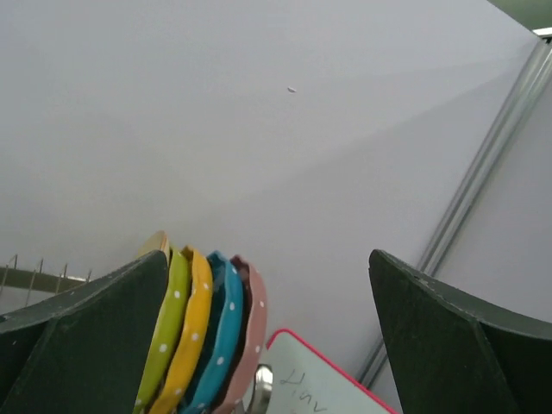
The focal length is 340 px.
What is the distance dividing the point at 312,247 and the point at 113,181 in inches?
12.99

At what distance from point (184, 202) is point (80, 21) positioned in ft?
0.818

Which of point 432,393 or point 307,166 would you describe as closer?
point 432,393

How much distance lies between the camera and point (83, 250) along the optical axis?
1.547 ft

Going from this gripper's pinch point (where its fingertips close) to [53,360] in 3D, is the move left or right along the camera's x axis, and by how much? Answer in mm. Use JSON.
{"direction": "left", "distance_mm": 44}

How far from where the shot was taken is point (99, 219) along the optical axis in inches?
18.24

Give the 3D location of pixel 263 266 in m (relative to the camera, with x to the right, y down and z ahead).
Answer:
(-0.021, 0.096, 0.571)

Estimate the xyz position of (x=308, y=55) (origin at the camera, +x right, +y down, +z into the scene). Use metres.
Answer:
(0.046, -0.217, 0.474)

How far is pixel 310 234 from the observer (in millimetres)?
577

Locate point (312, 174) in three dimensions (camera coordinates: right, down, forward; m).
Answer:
(0.058, -0.056, 0.539)

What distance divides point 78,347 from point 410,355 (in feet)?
0.306

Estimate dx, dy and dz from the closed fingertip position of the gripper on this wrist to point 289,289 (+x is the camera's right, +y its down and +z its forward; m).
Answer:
(0.028, 0.122, 0.457)

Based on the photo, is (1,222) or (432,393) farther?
(1,222)

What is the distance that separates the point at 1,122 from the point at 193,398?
38.0 cm

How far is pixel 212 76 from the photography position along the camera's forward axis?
1.459 feet

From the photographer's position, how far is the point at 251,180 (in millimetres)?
511

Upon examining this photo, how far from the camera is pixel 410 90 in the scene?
54.1cm

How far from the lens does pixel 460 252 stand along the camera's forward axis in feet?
2.085

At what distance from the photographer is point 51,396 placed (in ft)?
0.234

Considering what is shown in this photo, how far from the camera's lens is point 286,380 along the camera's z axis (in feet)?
1.997

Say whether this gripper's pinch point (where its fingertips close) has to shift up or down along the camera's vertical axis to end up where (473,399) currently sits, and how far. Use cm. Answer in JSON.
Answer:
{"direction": "down", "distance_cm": 2.1}

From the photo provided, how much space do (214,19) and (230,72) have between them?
65mm

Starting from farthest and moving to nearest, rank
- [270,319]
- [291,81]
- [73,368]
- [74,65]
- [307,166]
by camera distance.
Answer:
[270,319] > [307,166] > [291,81] > [74,65] > [73,368]

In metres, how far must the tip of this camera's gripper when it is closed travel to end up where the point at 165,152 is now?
0.357

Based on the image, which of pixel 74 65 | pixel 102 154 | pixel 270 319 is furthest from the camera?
pixel 270 319

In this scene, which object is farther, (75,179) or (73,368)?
(75,179)

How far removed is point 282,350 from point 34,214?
454mm
